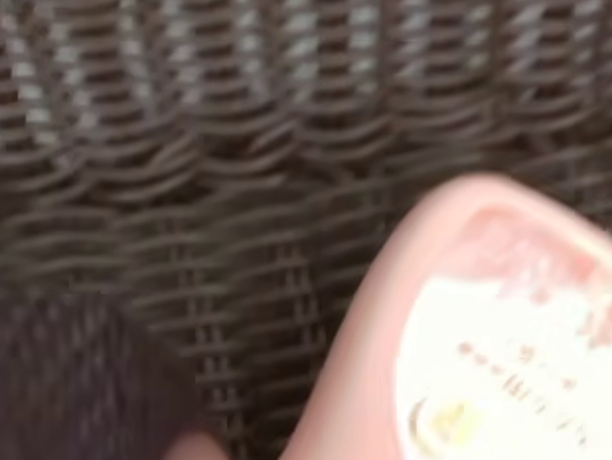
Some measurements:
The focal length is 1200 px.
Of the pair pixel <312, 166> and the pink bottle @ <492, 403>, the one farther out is pixel <312, 166>.
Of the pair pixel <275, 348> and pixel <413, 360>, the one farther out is pixel <275, 348>.
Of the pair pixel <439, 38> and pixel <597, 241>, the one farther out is pixel <439, 38>.
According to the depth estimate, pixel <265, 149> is 25.7 centimeters from the camera.
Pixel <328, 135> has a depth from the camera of 25.9 centimeters.
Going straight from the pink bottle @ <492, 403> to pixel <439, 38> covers 9.0 centimeters.
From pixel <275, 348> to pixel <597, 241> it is 6.9 centimeters.
